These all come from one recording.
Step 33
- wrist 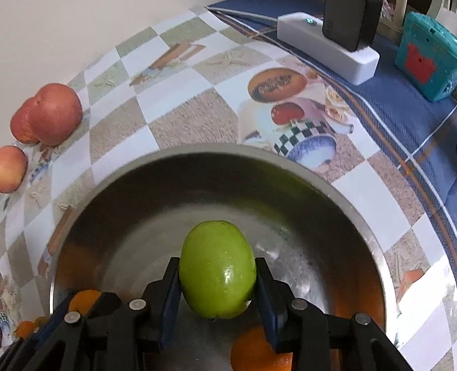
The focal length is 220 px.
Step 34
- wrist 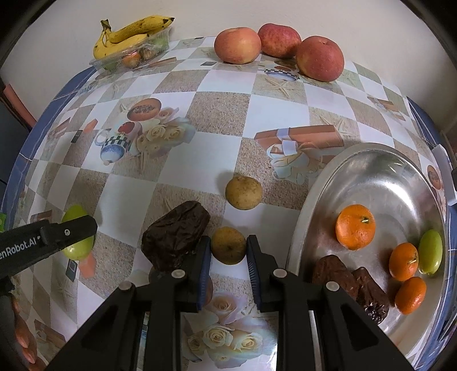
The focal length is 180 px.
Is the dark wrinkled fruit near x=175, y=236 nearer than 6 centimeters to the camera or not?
No

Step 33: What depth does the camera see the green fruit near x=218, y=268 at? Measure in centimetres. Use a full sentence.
Seen from the camera, the green fruit near x=218, y=268 lies at a depth of 9.0 centimeters.

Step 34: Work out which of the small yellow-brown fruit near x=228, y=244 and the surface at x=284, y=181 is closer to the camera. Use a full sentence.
Between the surface at x=284, y=181 and the small yellow-brown fruit near x=228, y=244, the nearer to the camera turns out to be the small yellow-brown fruit near x=228, y=244.

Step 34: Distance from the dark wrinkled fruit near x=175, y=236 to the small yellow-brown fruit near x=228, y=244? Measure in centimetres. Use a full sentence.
Going straight from the small yellow-brown fruit near x=228, y=244 to the dark wrinkled fruit near x=175, y=236 covers 3.6 centimeters.

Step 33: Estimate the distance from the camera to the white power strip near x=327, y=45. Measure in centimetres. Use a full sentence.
The scene depth at the white power strip near x=327, y=45 is 16.6 centimeters.

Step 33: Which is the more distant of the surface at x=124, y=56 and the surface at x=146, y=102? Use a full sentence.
Measured from the camera, the farther of the surface at x=124, y=56 and the surface at x=146, y=102 is the surface at x=124, y=56.

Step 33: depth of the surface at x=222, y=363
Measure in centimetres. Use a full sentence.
The surface at x=222, y=363 appears at a camera distance of 10.6 centimeters.

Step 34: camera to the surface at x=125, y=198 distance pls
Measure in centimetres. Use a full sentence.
The z-distance from the camera to the surface at x=125, y=198 is 14.7 centimeters.

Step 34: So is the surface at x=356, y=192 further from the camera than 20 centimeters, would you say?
No

